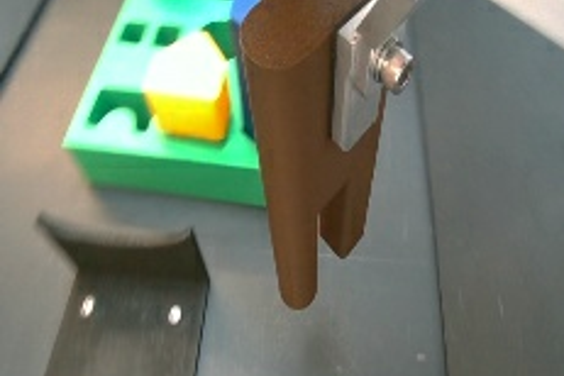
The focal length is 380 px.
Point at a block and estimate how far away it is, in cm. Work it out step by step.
Location: (186, 84)
Edge pixels: (142, 86), (228, 86)
Size in the image = 228 − 142 = 86 px
True size ≈ 7.0 cm
Depth = focal length × true size ÷ size in the image = 380 × 7.0 ÷ 86 = 30.9 cm
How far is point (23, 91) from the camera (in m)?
0.441
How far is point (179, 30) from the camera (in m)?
0.423
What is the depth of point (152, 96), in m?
0.315
